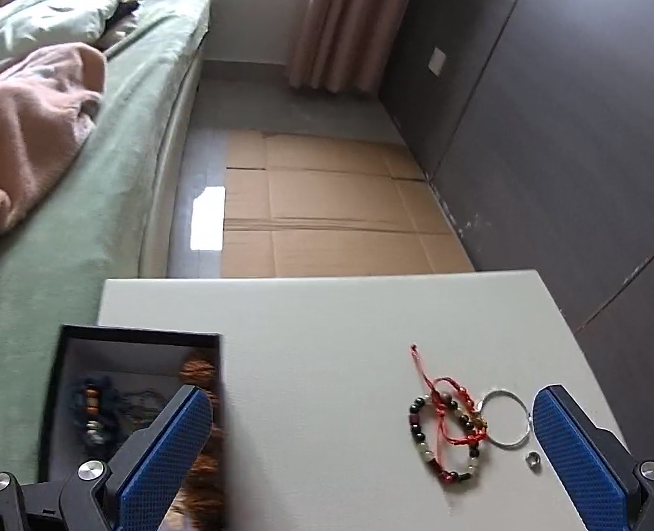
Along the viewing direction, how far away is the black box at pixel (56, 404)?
6.6 in.
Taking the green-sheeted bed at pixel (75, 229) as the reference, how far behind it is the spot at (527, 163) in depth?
20.4 in.
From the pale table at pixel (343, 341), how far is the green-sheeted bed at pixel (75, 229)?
10.8 in.
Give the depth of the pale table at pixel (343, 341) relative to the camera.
11.7 in.
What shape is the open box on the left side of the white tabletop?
The open box is rectangular.
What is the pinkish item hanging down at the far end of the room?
A curtain
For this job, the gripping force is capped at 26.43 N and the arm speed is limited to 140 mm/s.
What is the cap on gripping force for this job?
26.43 N
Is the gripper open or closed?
The gripper is open.
